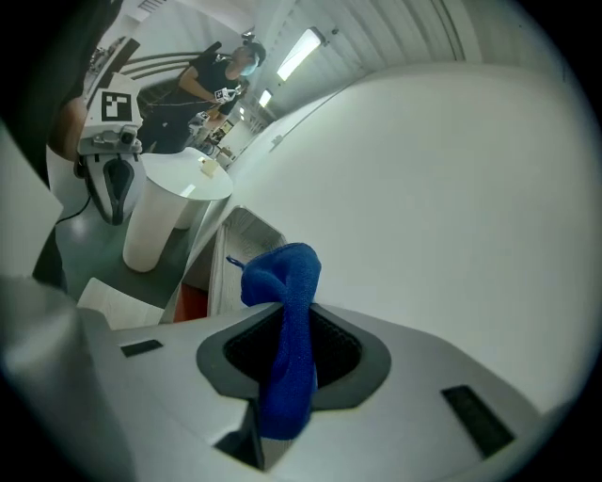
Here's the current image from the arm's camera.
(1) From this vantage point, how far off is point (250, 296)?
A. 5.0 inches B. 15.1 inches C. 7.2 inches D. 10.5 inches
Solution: A
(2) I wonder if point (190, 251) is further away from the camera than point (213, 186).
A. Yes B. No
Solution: A
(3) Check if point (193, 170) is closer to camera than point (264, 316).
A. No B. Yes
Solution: A
